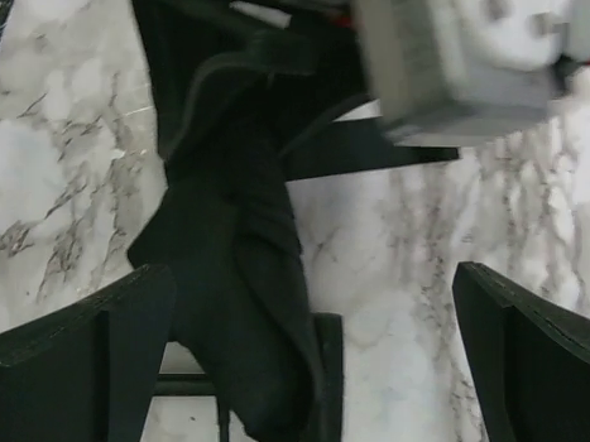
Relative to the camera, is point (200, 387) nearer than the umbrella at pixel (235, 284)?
no
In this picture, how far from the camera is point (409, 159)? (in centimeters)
approx. 28.3 centimeters
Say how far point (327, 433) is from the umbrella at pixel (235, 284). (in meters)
approx. 0.100 meters
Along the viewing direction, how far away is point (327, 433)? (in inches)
approx. 9.8 inches
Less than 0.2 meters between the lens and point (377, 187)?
no
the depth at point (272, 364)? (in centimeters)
approx. 19.8 centimeters
